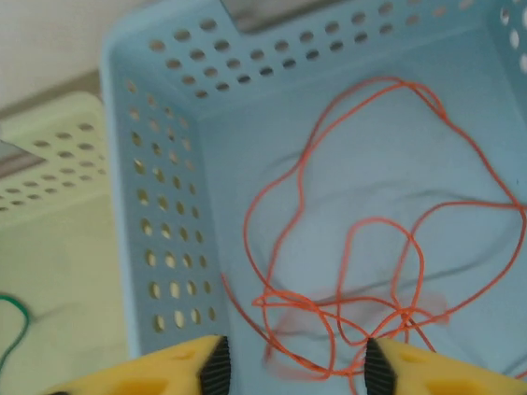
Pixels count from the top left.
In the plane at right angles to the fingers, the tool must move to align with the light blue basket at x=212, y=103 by 0.055 m left and 0.034 m up.
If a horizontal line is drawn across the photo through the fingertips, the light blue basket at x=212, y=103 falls above it.
